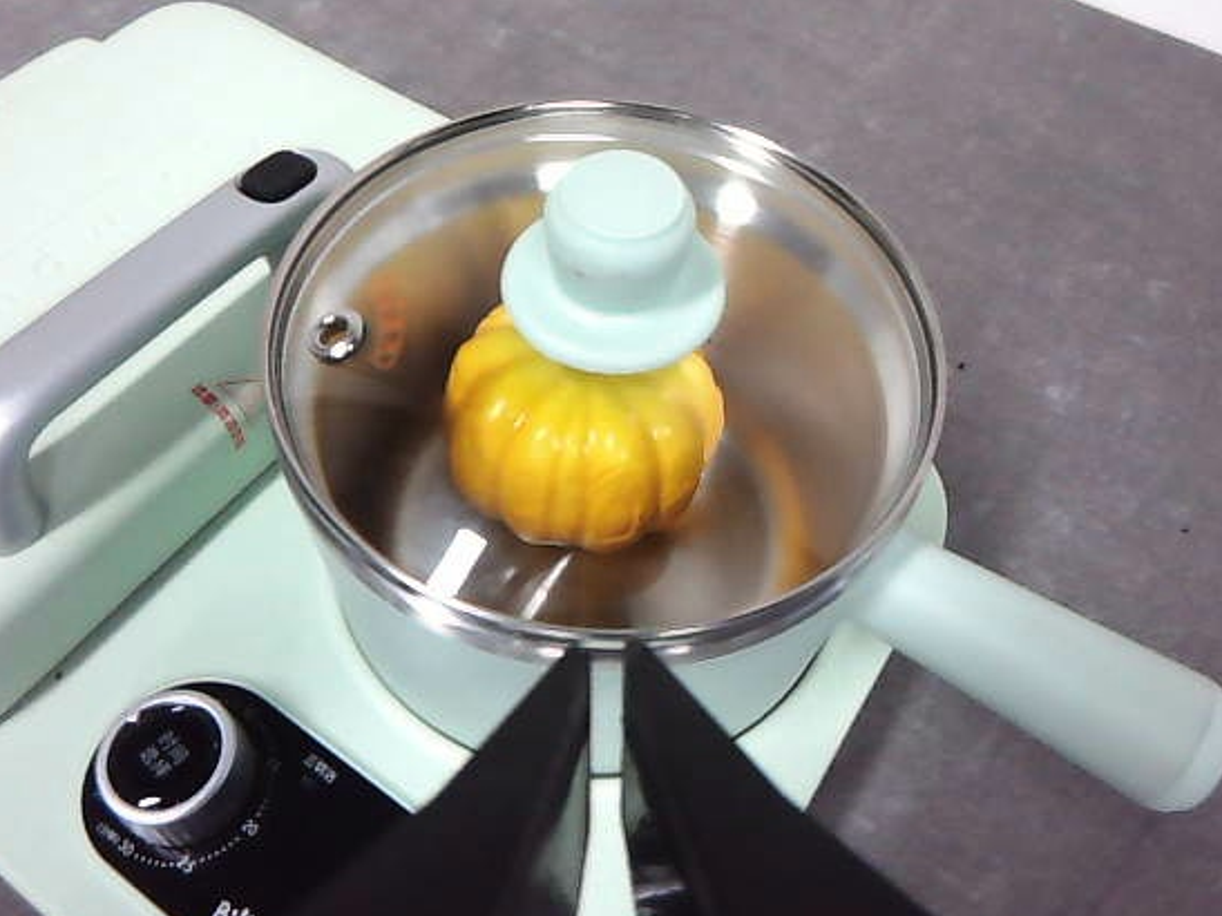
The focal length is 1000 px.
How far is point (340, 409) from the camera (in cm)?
24.5
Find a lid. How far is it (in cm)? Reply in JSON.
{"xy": [820, 351], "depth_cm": 26.6}
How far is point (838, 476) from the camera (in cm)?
25.3
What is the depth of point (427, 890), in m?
0.072
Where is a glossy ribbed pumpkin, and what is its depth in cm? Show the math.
Pixel: (588, 461)
Edges: (446, 407), (703, 469)
Size in the image = √((703 − 446)² + (469 − 407)²) = 264 px
Physical size ≈ 7.5 cm
Depth = focal length × physical size ÷ size in the image = 1000 × 7.5 ÷ 264 = 28.4 cm
